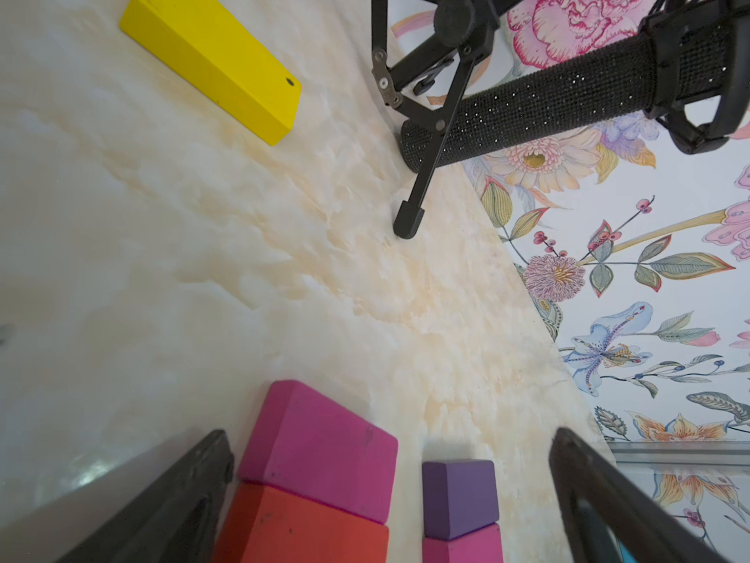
> how much further forward from the gripper tips to the yellow block at <177, 20>
Use mm.
71 mm
> Relative to the claw's center line in the wrist camera, how far up or down is the yellow block at <177, 20> in mm?
up 106 mm
> To point the jaws dead-on at the red block at <277, 527>, how much should they move horizontally and vertically in the gripper frame in mm?
left 32 mm, then down 16 mm
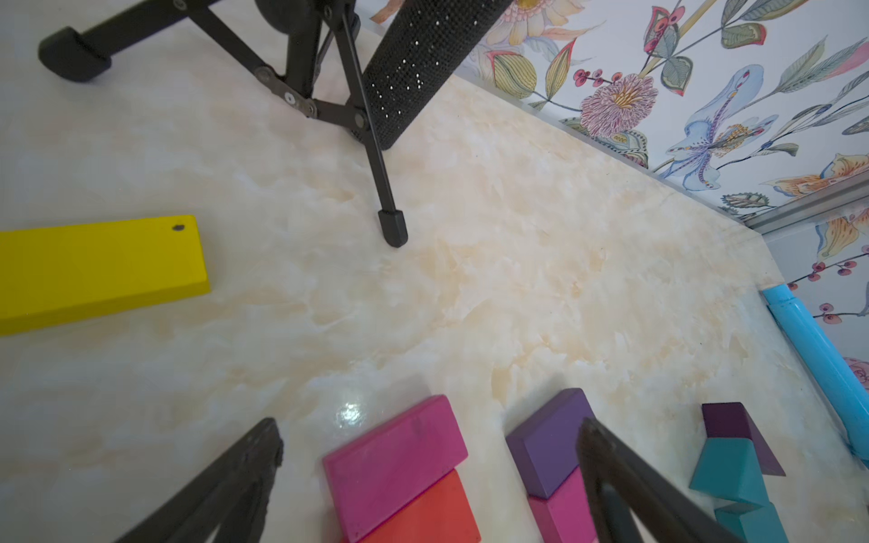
> how much further forward from the gripper tips to the teal triangular block at <728, 478>
Use mm.
67 mm
> Relative to the claw's center line in the wrist camera, how far up or down is the teal triangular block at <728, 478> in mm?
down 138 mm
> To point the jaws dead-on at the magenta block at <381, 470>, how much should they move horizontally and vertically in the gripper frame in mm?
left 20 mm, then down 42 mm
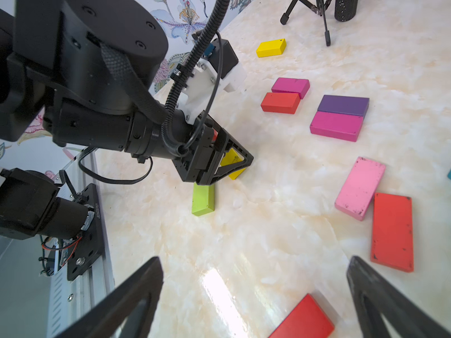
> how much further forward from the gripper tips to the small red block at <306, 323>
Use mm.
27 mm
> Relative to the claw's center line in the wrist camera, how far up or down is the small red block at <306, 323> in mm?
down 103 mm
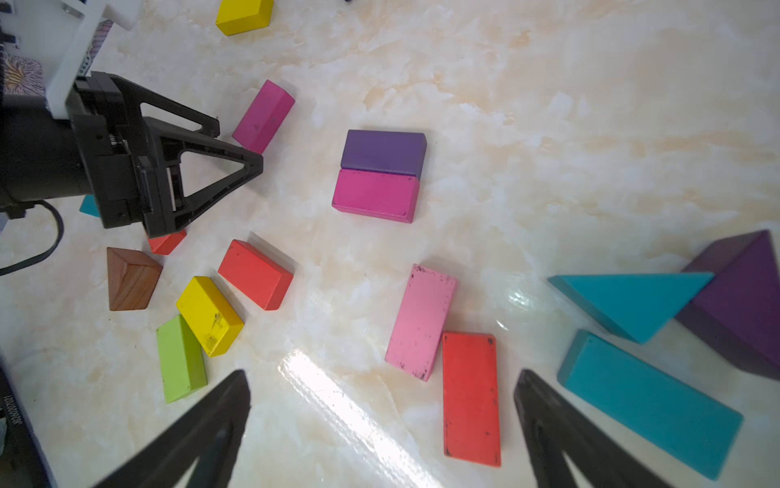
> how much further forward from the gripper tips to the red wooden brick at <472, 431>
Use mm.
26 mm
> Relative to the claw's center line in the wrist camera, how far up or down is the teal wooden triangle at <632, 303> in mm?
up 6 mm
